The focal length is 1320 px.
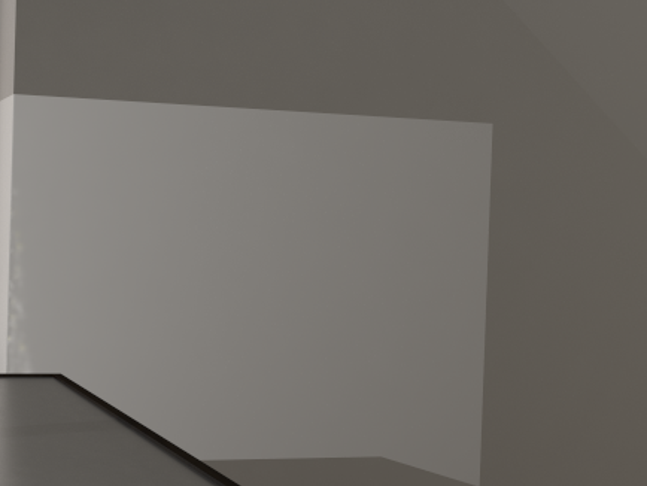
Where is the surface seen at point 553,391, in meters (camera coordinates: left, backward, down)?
(-0.54, -3.16, 0.35)

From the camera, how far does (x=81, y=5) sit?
2.71 m

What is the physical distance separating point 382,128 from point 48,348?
0.88 m

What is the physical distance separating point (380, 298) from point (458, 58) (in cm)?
57

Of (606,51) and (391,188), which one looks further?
(606,51)

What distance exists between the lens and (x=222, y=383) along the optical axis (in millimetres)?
2846

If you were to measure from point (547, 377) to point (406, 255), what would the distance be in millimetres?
473

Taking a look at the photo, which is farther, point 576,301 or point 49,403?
point 576,301

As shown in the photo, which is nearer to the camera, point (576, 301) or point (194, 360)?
point (194, 360)

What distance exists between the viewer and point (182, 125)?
2799mm

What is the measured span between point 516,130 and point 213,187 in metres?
0.74

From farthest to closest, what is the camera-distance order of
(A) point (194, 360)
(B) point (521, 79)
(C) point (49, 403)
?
(B) point (521, 79), (A) point (194, 360), (C) point (49, 403)

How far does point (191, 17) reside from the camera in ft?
9.19

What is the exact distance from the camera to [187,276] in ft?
9.22

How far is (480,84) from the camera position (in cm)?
306

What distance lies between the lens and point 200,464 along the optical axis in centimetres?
142

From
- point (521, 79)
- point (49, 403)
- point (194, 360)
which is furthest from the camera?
point (521, 79)

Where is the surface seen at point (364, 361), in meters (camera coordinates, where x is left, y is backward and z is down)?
(-0.09, -2.97, 0.27)

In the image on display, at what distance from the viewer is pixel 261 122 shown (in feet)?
9.40

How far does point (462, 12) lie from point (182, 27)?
2.17ft

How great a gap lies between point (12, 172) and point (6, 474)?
4.66 feet

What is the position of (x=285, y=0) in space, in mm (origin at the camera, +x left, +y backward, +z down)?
(83, -2880, -521)

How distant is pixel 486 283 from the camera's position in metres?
3.08
